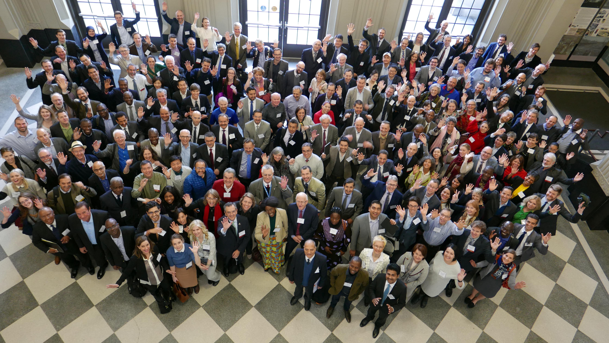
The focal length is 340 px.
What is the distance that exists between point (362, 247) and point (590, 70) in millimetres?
11908

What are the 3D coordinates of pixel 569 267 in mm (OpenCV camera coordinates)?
(4772, 1727, 6184)

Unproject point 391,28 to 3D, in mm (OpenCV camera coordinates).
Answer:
(2626, -4302, 10359)

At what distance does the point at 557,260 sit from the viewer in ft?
20.6

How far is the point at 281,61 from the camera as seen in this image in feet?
27.6

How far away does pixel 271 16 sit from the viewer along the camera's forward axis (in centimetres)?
1041

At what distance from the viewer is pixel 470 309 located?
5.41m

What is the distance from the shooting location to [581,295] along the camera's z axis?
5777 mm

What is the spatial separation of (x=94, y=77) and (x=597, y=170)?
10.5 metres

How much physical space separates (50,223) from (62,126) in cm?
215

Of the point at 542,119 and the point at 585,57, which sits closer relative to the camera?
the point at 542,119

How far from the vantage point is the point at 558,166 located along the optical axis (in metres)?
6.75

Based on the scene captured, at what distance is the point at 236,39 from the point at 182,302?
21.1 ft

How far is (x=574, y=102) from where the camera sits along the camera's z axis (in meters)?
10.2

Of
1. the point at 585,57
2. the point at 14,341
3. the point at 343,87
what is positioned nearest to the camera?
the point at 14,341

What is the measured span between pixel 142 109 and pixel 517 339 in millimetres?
7423

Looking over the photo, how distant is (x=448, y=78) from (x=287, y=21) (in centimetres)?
510

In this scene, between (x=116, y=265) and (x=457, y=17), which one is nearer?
(x=116, y=265)

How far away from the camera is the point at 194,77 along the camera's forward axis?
25.7 ft

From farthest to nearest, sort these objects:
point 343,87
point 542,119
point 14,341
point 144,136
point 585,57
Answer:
point 585,57, point 542,119, point 343,87, point 144,136, point 14,341

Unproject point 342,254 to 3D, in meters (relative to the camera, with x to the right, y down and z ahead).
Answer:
(0.61, 1.32, 5.45)

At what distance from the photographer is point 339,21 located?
10211 mm
